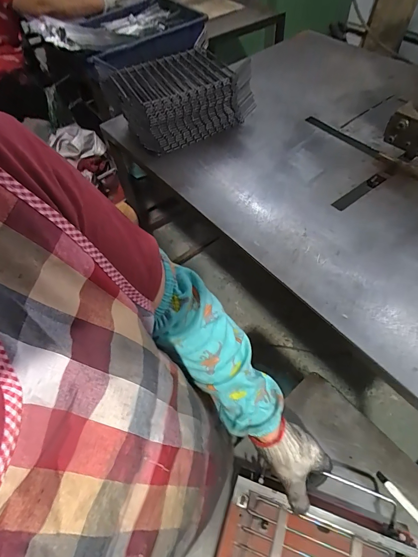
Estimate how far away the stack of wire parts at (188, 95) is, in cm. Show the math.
Opposite edges: (110, 102), (251, 62)
Real size ≈ 35.9 cm
Size in pixels = √((251 − 110)² + (102 − 62)²) = 147 px
Focal length ≈ 330 px
Depth = focal length × real size / size in pixels = 330 × 35.9 / 147 = 80.6 cm
